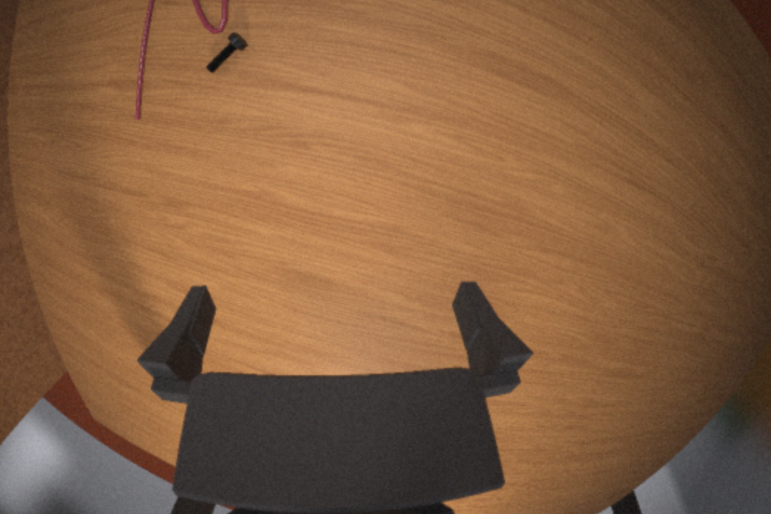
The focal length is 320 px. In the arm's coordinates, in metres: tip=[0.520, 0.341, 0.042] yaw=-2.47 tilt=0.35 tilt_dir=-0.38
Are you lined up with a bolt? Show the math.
Bolt: at (228, 50)
Going straight down, the gripper lands at: (359, 217)
Offset right in the picture: about -0.090 m
Offset up in the picture: about 0.124 m
Picture right, in the arm's axes = (cos(yaw), sin(yaw)) = (cos(-2.47), sin(-2.47)) = (-0.783, -0.622)
Picture up, in the arm's axes = (-sin(yaw), cos(yaw)) = (0.622, -0.783)
Move = offset right * picture right + offset up * picture up = -0.090 * (-0.783, -0.622) + 0.124 * (0.622, -0.783) = (0.148, -0.041) m
New position = tip + move = (0.520, 0.341) + (0.148, -0.041) = (0.668, 0.300) m
Distance to move = sqrt(0.148^2 + (-0.041)^2) = 0.154 m
Lined up (within 0.02 m)? 0.154 >= 0.02, so no
